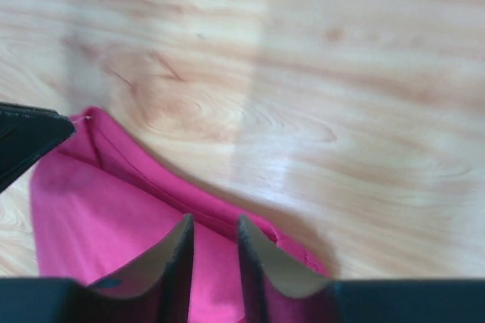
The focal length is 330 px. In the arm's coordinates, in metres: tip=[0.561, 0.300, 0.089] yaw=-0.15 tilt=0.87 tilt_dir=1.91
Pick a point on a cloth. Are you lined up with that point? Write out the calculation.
Cloth: pixel (106, 201)
Going straight down, the gripper lands at: (266, 200)
Gap right in the picture ≈ -0.104 m
Gap up in the picture ≈ -0.005 m
Picture right, in the arm's axes = (cos(yaw), sin(yaw)) = (cos(-0.15), sin(-0.15)) = (0.989, -0.149)
Picture up, in the arm's axes = (-sin(yaw), cos(yaw)) = (0.149, 0.989)
Move = gap right × picture right + gap up × picture up = -0.104 × (0.989, -0.149) + (-0.005) × (0.149, 0.989) = (-0.104, 0.011) m
Target = tip + move = (0.561, 0.300) + (-0.104, 0.011) = (0.457, 0.311) m
Length of the move = √((-0.104)² + 0.011²) = 0.105 m
Lined up (within 0.02 m)? 0.105 ≥ 0.02, so no
